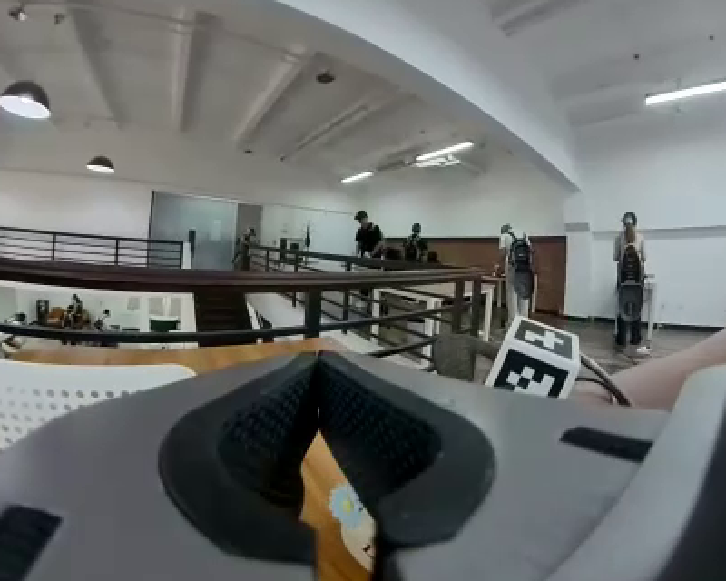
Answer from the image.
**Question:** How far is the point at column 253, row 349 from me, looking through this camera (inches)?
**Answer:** 33.4 inches.

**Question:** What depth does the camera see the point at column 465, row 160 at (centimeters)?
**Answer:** 503.6 centimeters.

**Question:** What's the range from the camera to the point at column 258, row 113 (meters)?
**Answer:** 3.948 meters.

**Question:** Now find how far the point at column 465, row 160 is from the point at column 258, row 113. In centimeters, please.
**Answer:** 416.7 centimeters.

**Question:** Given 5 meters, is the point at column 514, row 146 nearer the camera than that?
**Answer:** Yes.

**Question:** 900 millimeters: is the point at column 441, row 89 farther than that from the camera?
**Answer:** Yes.

